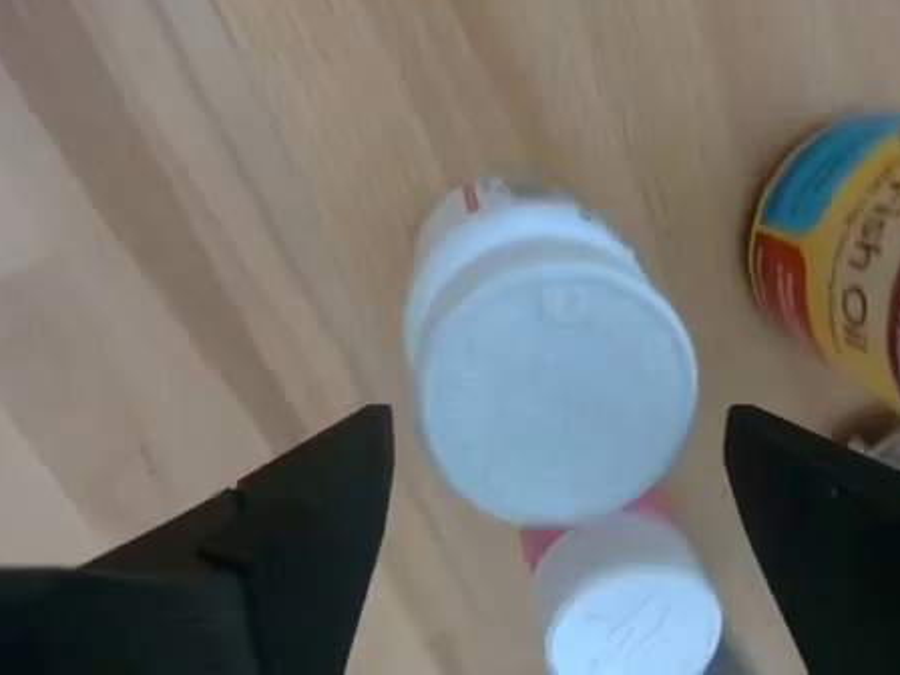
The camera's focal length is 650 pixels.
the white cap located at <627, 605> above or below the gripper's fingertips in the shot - Below.
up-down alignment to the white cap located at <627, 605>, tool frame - Down: 45 millimeters.
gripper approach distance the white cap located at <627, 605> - 7 millimeters.
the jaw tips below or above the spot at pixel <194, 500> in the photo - Above.
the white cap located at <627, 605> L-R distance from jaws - Right: 14 millimeters.
